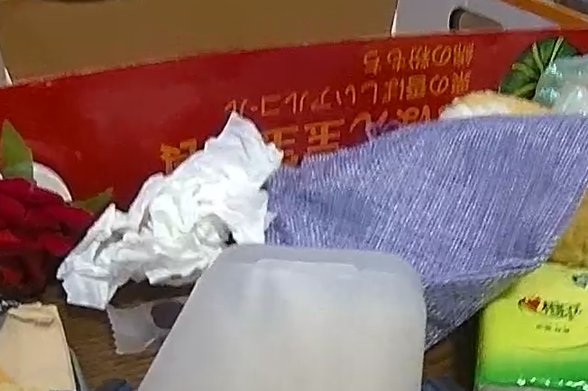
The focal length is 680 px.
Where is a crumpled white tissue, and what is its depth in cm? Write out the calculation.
Location: (183, 217)
Endpoints: (78, 305), (282, 153)
Size in the image = sqrt((282 - 78)^2 + (305 - 153)^2) = 254 px
True size ≈ 9.6 cm
Depth = focal length * true size / size in the image = 680 * 9.6 / 254 = 25.7 cm
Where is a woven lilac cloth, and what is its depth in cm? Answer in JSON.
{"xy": [445, 190], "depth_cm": 22.5}
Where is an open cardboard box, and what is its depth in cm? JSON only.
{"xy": [192, 73], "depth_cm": 26.9}
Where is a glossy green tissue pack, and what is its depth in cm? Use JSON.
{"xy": [557, 343], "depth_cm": 18.8}
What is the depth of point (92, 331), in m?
0.229
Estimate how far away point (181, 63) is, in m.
0.265
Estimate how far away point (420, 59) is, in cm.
30.6
